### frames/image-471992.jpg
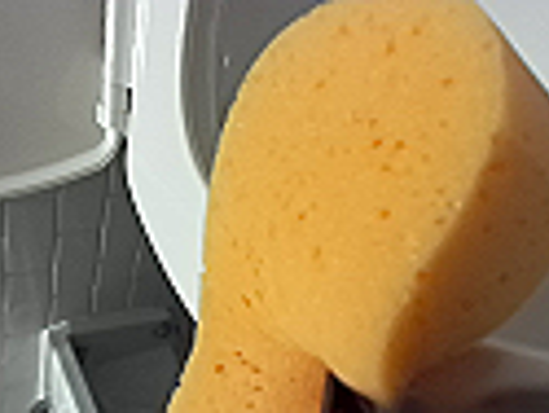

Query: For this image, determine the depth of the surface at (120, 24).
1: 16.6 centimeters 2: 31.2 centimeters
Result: 2: 31.2 centimeters
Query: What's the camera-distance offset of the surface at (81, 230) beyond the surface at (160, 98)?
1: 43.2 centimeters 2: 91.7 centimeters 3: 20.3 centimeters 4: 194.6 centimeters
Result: 1: 43.2 centimeters
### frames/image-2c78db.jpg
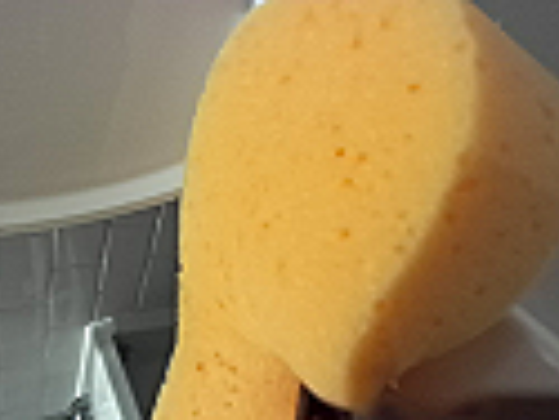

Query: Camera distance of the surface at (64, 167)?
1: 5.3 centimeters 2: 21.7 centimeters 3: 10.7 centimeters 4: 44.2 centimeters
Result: 2: 21.7 centimeters
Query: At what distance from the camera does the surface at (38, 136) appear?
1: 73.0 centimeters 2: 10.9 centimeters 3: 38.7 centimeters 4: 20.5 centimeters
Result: 4: 20.5 centimeters
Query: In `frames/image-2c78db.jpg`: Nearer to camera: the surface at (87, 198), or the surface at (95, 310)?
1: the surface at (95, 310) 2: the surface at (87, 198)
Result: 2: the surface at (87, 198)
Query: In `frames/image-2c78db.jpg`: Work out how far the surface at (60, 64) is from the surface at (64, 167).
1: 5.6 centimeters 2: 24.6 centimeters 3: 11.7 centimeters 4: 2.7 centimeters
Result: 1: 5.6 centimeters
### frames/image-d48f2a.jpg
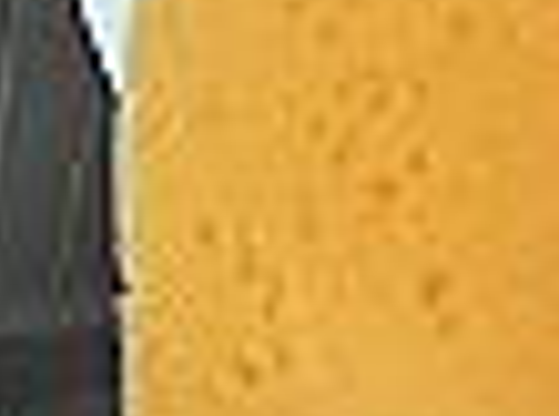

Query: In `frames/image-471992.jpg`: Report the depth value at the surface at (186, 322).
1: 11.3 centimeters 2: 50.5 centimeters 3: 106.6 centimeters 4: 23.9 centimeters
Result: 3: 106.6 centimeters
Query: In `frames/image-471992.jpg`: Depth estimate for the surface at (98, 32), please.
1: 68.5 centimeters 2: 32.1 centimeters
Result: 2: 32.1 centimeters
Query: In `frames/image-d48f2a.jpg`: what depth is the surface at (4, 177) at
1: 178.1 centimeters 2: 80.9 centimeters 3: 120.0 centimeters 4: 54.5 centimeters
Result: 2: 80.9 centimeters
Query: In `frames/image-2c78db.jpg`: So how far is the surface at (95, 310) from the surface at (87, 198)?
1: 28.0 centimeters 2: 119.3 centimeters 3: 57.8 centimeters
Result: 3: 57.8 centimeters
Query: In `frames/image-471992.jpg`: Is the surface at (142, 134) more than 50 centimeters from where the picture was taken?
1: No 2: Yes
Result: 1: No
